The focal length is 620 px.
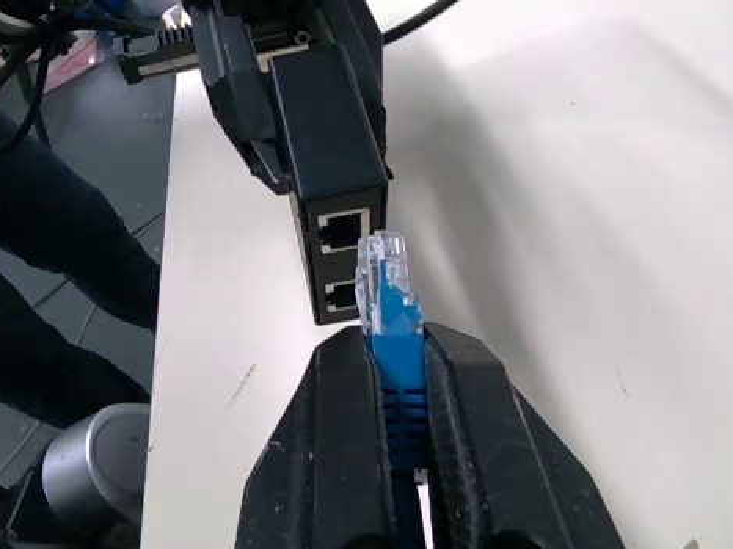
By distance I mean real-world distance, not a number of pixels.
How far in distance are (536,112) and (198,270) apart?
6.00 inches

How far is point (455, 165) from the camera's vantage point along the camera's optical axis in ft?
0.819

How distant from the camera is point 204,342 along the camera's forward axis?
9.07 inches

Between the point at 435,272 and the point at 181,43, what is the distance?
0.112 metres

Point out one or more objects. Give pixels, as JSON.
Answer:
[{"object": "thin bright blue Ethernet cable", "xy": [388, 323]}]

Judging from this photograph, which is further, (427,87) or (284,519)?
(427,87)

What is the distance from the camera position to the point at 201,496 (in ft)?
0.622

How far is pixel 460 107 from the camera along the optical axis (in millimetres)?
273

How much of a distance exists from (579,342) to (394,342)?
0.371ft

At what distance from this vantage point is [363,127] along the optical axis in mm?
130

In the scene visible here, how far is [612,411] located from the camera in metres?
0.166

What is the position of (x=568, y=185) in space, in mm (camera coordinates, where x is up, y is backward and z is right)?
(32, -226, 72)

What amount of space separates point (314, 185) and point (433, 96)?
7.05 inches

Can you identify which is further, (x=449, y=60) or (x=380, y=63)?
(x=449, y=60)

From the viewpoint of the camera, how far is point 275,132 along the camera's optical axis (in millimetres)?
136

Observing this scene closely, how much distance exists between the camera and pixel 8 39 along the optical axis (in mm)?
262

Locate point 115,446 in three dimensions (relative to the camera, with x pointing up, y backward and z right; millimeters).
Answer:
(-107, -374, -157)

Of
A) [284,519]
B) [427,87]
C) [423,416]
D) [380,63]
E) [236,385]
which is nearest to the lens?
[284,519]
